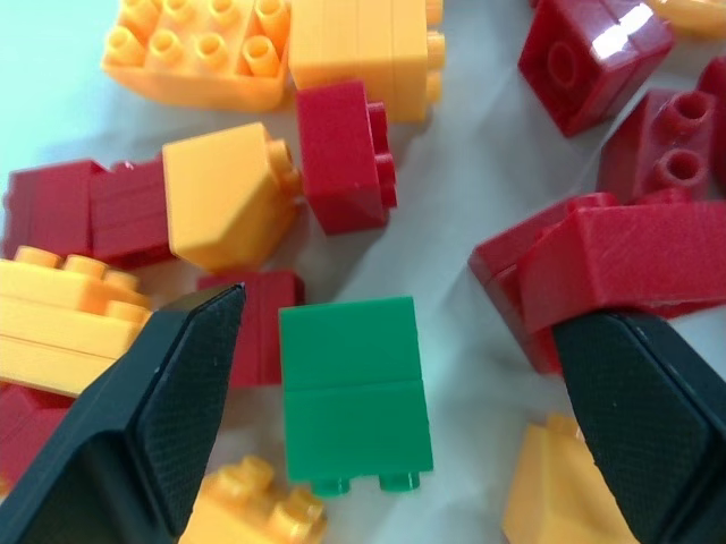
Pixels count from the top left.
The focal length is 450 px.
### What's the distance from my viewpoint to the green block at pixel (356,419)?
The depth is 9.5 cm.

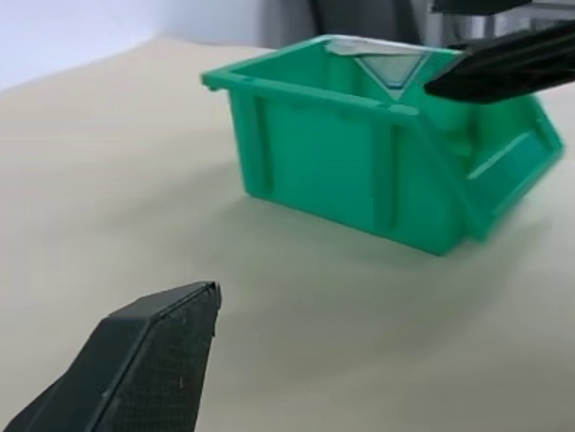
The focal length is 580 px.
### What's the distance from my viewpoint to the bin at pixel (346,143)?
The depth is 31.4 cm.

